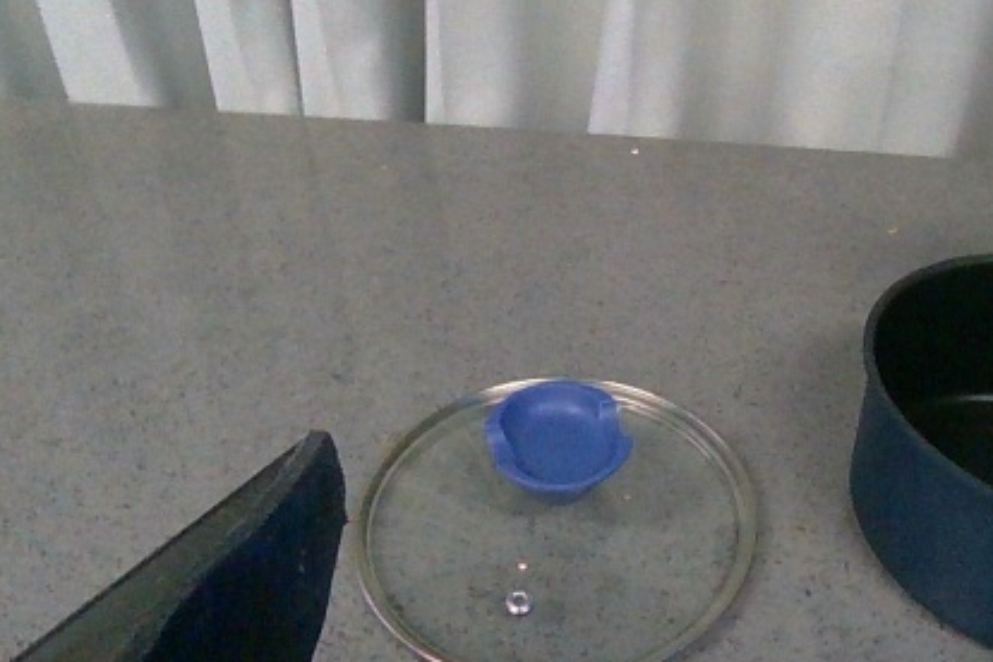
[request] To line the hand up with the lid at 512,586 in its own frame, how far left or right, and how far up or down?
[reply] The gripper should go 2.2 in left and 9.0 in down.
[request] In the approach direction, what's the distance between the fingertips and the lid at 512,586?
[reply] It's 7.4 in.
